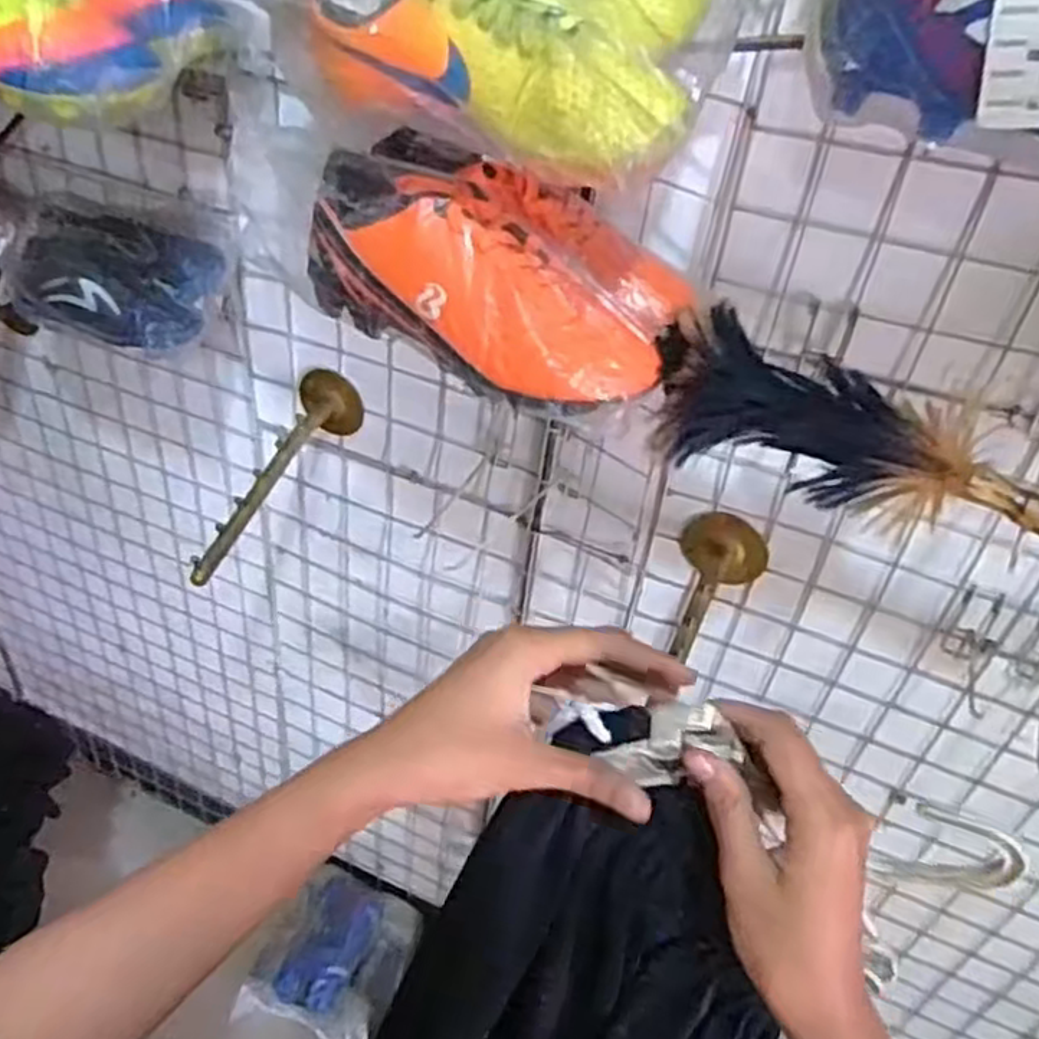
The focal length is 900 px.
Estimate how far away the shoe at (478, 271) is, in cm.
59.5
